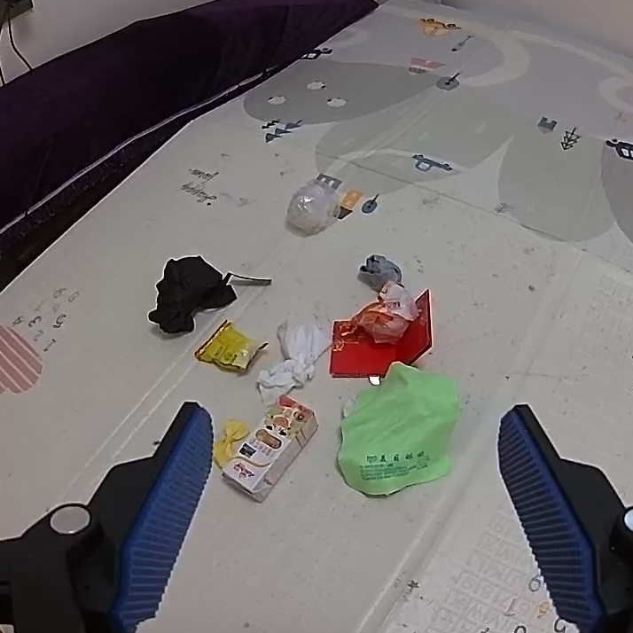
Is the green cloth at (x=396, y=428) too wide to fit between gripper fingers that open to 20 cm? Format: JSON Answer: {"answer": false}
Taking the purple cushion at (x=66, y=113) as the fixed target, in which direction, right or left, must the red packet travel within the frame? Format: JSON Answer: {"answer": "left"}
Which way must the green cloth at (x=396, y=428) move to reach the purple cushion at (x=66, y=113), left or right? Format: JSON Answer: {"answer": "left"}
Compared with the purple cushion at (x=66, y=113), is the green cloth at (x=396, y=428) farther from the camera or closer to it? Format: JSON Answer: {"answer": "closer"}
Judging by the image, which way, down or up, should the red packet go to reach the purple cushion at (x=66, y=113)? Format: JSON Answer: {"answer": "up"}
